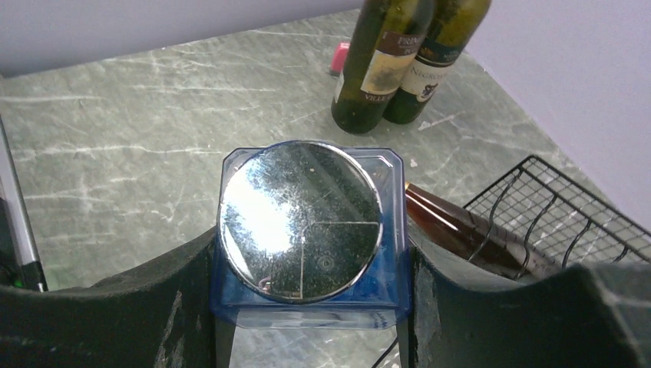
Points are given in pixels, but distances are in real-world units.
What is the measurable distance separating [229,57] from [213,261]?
0.461 m

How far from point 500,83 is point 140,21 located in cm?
59.4

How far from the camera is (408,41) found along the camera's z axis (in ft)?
1.108

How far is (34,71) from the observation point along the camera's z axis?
1.409 feet

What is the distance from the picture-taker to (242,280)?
8.7 cm

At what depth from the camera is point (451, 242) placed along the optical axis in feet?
1.203

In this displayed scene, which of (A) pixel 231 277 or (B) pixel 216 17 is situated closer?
(A) pixel 231 277

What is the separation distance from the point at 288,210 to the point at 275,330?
279 millimetres

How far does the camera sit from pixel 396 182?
4.37 inches

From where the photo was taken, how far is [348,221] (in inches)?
3.68

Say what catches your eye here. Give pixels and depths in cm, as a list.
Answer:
- round silver cap (301, 218): 9.4 cm

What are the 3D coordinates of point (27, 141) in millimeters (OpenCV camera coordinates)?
(-343, -46, 371)

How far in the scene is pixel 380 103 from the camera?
1.373 ft

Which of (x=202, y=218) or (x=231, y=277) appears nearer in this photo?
(x=231, y=277)

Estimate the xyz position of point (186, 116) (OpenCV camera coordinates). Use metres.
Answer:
(-0.189, -0.085, 0.431)

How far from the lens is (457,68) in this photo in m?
0.600

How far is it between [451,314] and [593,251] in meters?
0.531
